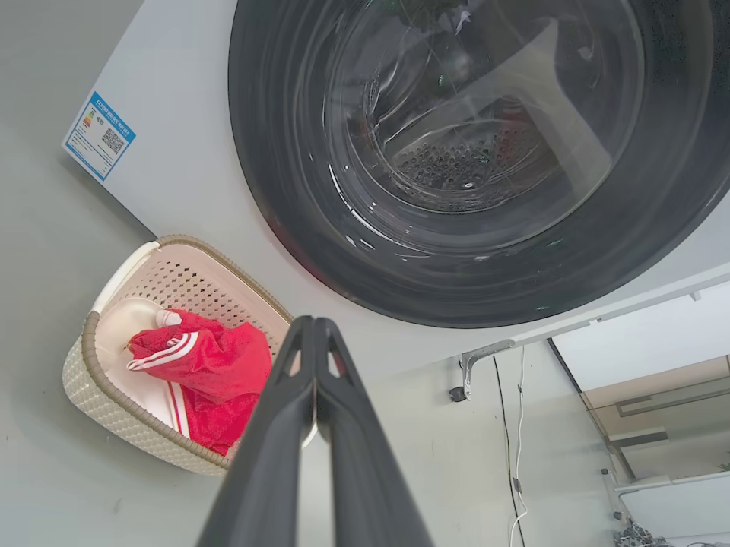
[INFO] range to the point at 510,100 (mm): 385
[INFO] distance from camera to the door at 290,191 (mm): 398
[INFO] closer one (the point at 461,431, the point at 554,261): point at 554,261
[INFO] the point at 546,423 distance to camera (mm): 2053
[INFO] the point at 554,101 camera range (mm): 376
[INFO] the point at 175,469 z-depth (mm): 429
